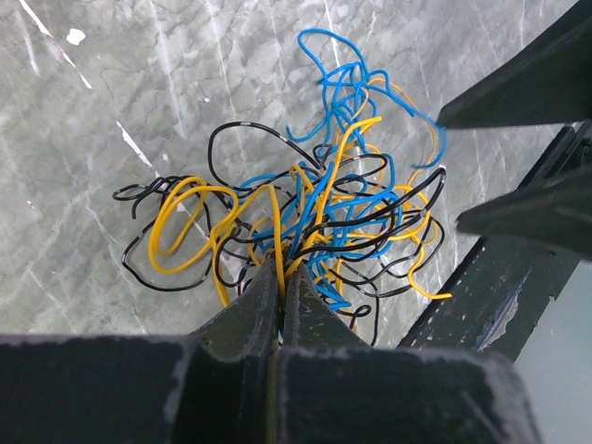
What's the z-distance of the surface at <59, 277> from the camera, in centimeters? 17.1cm.
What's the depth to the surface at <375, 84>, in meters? 0.261m.
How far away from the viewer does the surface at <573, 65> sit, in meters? 0.171m.
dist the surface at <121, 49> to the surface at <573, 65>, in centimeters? 20.0cm.
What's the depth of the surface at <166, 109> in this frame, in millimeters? 192mm.
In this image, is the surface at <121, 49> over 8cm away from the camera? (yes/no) Yes.
